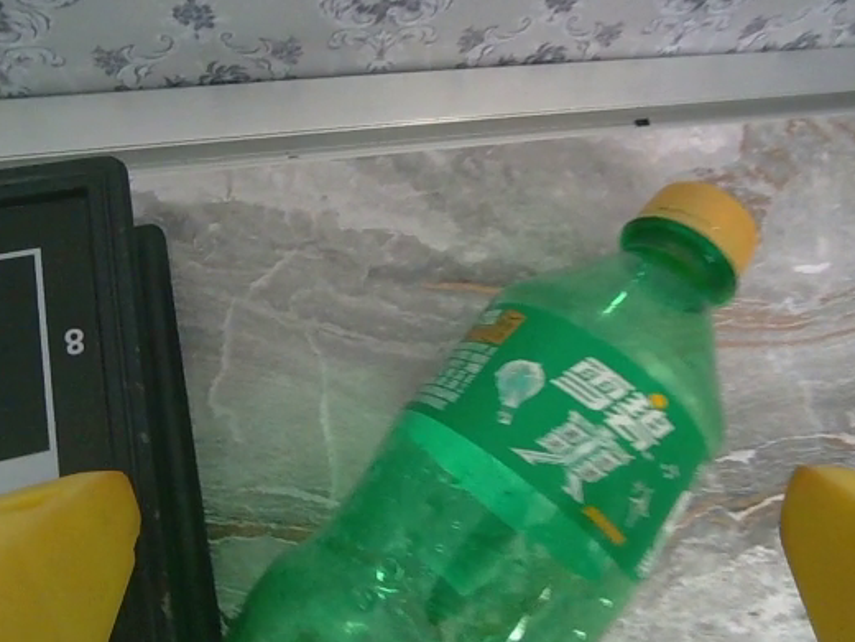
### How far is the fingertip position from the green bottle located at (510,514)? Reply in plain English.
Straight-line range from the fingertips to the green bottle: 2.4 centimetres.

